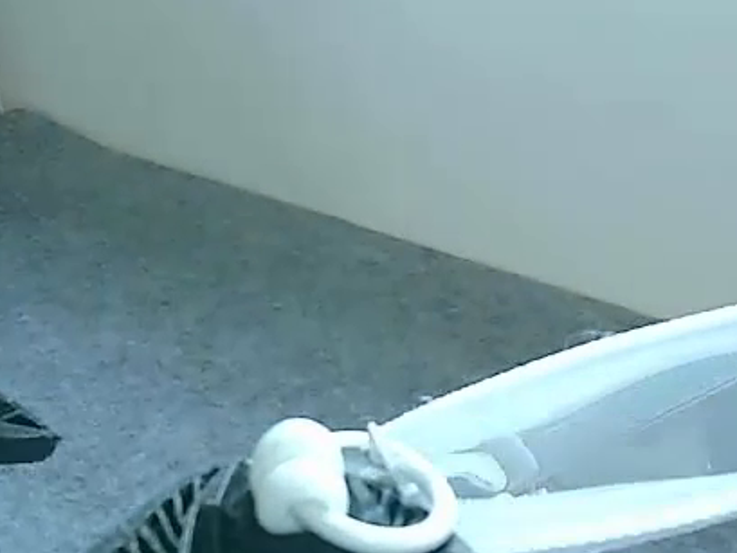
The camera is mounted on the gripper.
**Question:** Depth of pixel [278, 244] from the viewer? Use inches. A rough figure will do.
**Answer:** About 22 inches

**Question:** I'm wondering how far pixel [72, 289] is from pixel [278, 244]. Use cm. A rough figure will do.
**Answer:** About 14 centimeters

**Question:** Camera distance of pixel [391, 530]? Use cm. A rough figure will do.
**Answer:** About 11 centimeters

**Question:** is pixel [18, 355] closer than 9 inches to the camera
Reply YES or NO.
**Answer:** NO

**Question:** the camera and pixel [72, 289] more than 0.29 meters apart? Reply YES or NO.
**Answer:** YES

